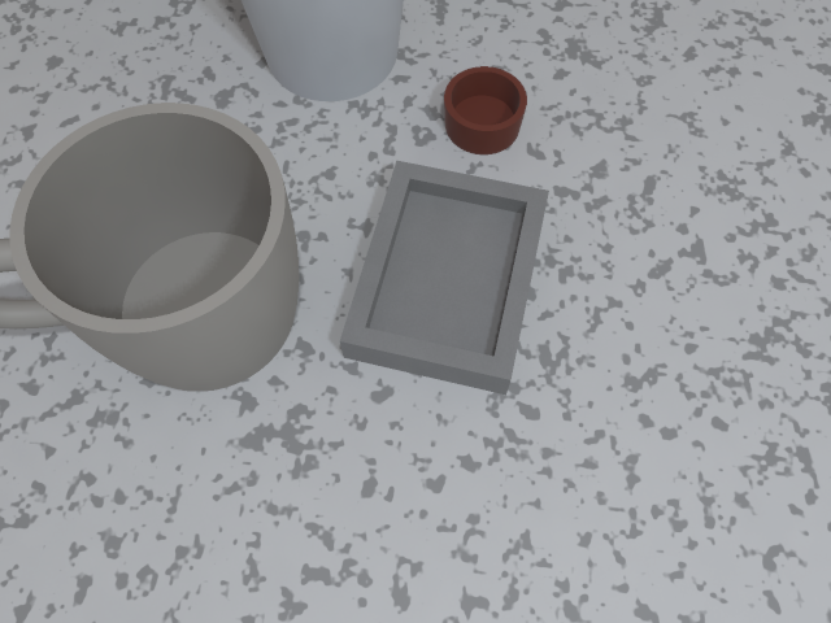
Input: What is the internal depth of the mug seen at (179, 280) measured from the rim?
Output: 62 millimeters.
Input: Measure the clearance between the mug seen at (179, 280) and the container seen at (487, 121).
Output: 83 millimeters.
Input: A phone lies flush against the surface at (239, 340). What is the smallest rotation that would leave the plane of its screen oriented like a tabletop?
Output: 87 degrees.
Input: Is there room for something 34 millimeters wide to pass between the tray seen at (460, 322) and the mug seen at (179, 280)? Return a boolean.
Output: False
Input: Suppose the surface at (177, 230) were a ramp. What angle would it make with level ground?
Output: 78 degrees.
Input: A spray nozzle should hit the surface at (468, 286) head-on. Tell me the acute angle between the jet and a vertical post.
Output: 0 degrees.
